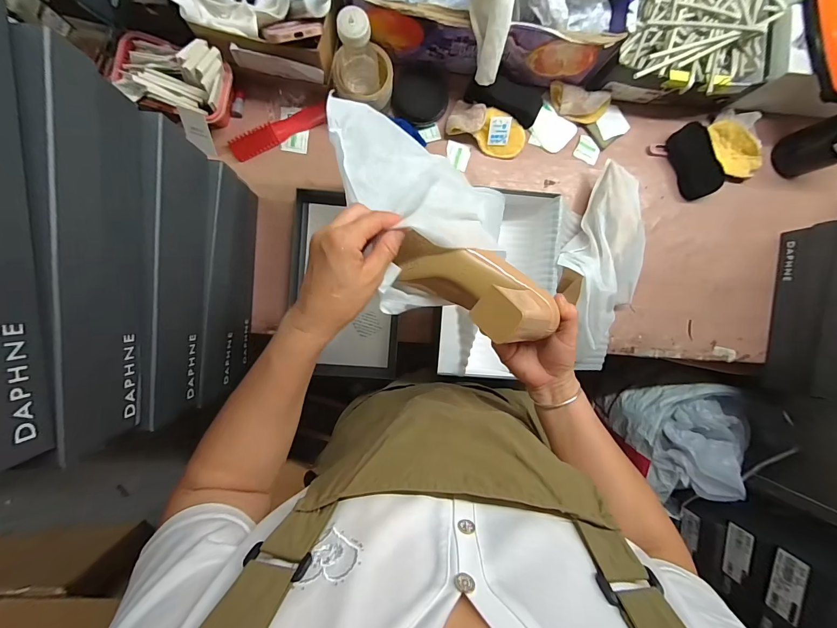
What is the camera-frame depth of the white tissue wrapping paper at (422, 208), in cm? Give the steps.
Edges: (332, 94), (400, 313)
True size across the view ≈ 25.7 cm
Size in the image = √((400 - 332)² + (313 - 94)²) = 229 px
Focal length ≈ 370 px
Distance from the camera = focal length × true size / size in the image = 370 × 25.7 / 229 = 41.5 cm
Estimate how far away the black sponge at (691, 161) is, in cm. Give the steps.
Edges: (682, 126), (709, 195)
True size across the view ≈ 13.4 cm
Size in the image = √((709 - 682)² + (195 - 126)²) = 74 px
Distance from the camera = focal length × true size / size in the image = 370 × 13.4 / 74 = 67.0 cm
